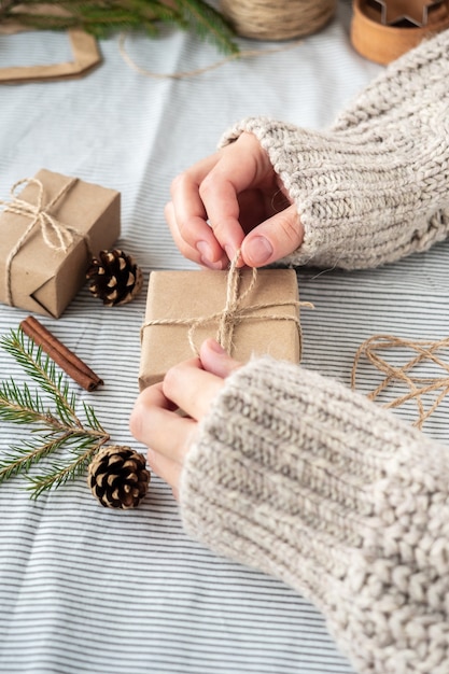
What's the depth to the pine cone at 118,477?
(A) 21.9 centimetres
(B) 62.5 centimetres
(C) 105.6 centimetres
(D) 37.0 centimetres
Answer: B
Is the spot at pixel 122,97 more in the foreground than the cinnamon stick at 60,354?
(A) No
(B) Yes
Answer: A
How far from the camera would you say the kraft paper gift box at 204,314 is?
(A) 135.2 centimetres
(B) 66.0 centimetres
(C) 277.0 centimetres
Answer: B
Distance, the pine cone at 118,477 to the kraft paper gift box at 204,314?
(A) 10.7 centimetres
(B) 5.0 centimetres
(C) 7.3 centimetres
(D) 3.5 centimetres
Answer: A
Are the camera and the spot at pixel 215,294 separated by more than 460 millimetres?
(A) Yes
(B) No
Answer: A
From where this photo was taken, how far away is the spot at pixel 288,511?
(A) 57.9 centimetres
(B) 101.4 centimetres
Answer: A
